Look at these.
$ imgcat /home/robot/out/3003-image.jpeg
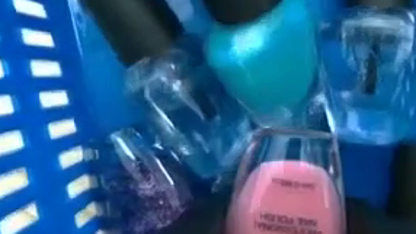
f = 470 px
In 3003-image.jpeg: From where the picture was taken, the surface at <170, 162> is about 0.12 meters away.
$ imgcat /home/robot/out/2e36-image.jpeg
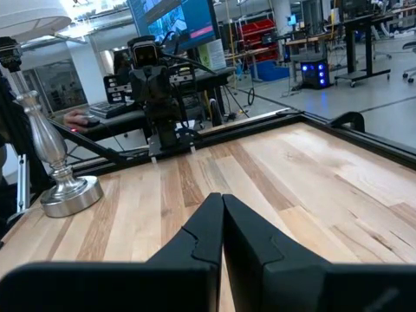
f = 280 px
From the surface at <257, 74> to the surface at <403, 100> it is 2.77 meters.
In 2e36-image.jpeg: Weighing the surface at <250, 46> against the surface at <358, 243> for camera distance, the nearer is the surface at <358, 243>.
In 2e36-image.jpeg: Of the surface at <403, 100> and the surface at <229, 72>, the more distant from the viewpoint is the surface at <403, 100>.
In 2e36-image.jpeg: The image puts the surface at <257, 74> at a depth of 5.62 meters.
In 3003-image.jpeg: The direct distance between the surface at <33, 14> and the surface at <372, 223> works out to 0.09 meters.
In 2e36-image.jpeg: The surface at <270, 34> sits 5.24 meters from the camera.
